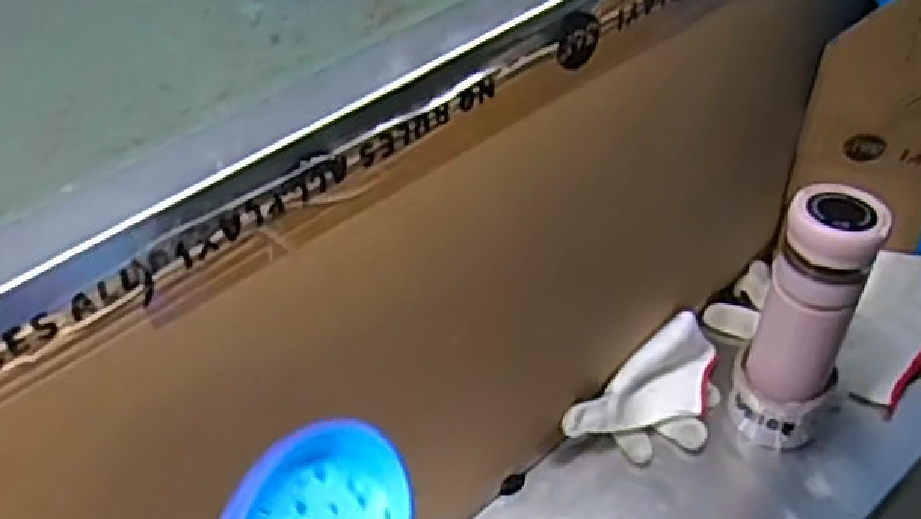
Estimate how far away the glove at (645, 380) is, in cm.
81.7
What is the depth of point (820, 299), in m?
0.719
